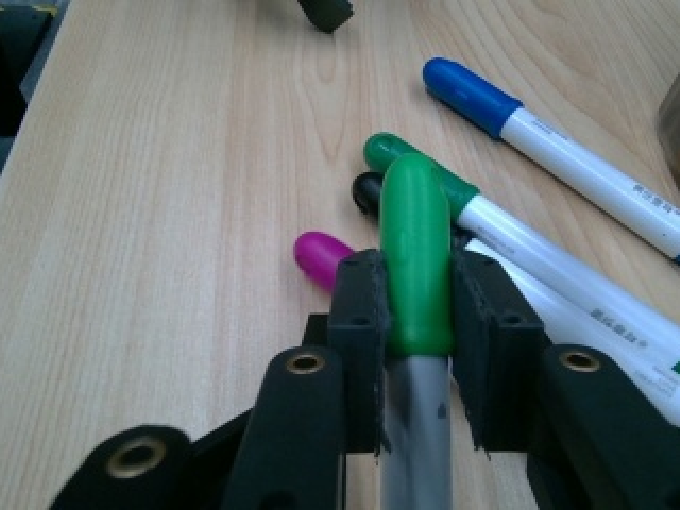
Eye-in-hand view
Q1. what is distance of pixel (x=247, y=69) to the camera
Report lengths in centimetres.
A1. 21.6 centimetres

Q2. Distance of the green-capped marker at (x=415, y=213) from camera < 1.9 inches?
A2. no

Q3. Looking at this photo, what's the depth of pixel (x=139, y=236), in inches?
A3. 6.6 inches

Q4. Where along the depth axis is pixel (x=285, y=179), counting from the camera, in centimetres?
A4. 18.2 centimetres

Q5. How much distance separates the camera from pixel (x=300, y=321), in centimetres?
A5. 15.1 centimetres

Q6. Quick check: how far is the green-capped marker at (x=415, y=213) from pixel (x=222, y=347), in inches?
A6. 3.1 inches

